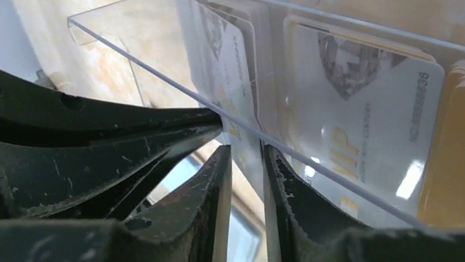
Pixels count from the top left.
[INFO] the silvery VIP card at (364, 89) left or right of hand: Right.
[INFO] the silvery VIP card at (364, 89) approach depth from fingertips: 0.2 inches.
